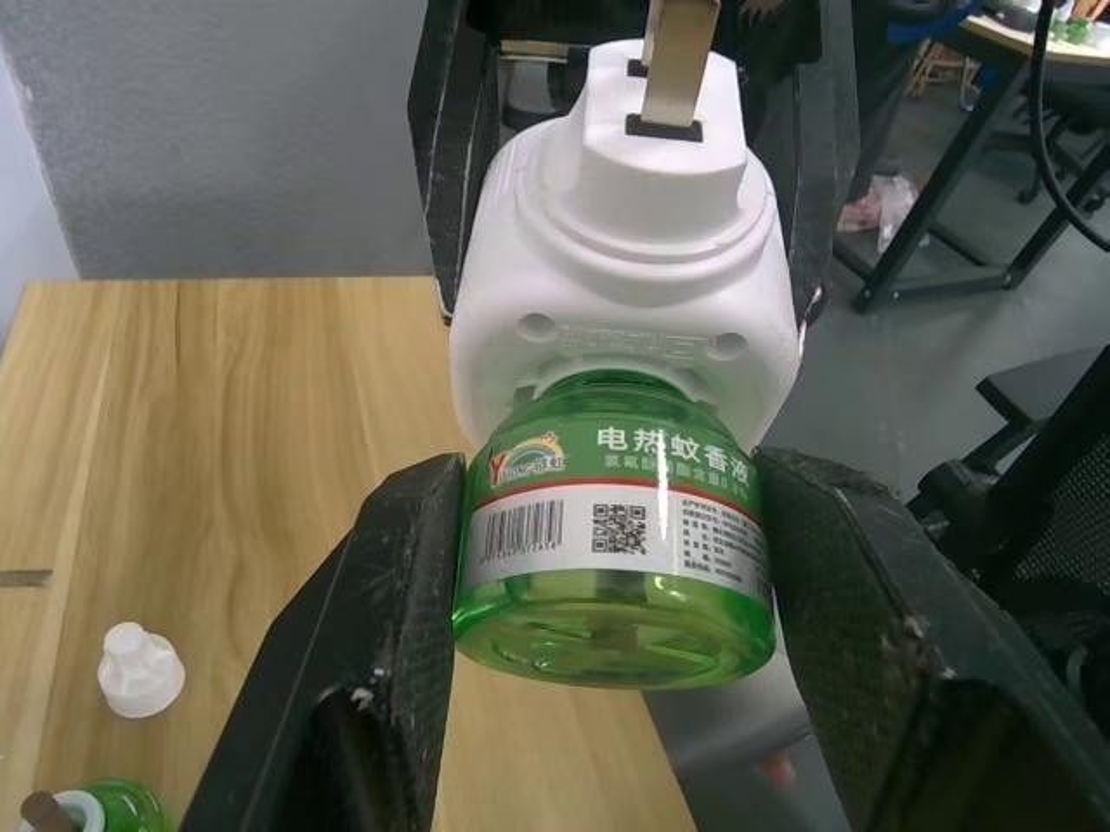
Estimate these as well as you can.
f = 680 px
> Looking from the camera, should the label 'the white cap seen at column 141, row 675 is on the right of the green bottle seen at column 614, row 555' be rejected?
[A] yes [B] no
[A] yes
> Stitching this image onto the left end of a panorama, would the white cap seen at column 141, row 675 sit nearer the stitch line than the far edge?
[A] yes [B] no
[B] no
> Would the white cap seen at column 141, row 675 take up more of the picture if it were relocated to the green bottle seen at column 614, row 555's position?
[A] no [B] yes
[B] yes
